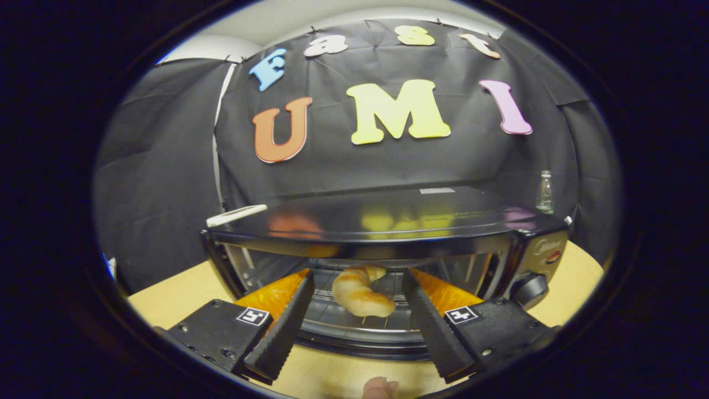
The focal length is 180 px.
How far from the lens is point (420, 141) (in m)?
0.555

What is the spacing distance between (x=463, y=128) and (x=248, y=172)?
92.4 cm

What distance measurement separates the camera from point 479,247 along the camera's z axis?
91mm

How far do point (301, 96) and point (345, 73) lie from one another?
0.232 meters

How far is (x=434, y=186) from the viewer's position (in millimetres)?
560

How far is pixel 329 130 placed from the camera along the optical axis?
61.7 centimetres

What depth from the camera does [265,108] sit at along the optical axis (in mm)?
665

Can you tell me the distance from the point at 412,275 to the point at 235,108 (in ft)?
3.727

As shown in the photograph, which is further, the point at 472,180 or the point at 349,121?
the point at 349,121

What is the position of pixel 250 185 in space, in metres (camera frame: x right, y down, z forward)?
(-0.487, -0.092, 0.719)

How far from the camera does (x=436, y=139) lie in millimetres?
538

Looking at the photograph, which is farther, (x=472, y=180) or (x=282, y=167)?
(x=282, y=167)

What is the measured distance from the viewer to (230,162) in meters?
0.719

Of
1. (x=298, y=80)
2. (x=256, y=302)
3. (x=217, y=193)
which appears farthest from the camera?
(x=217, y=193)

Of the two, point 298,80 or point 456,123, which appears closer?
point 456,123

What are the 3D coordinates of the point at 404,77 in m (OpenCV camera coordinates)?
(0.202, -0.583, 0.535)

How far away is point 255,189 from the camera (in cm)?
71.7

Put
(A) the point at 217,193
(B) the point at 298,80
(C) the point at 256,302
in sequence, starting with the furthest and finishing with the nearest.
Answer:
(A) the point at 217,193 → (B) the point at 298,80 → (C) the point at 256,302

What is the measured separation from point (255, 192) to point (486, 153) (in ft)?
3.147

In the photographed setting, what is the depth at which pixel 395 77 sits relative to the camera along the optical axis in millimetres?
542

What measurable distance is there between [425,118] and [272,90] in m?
0.748

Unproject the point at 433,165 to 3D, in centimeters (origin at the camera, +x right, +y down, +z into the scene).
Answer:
(26.8, -14.4, 55.1)

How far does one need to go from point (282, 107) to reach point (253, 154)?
10.93 inches
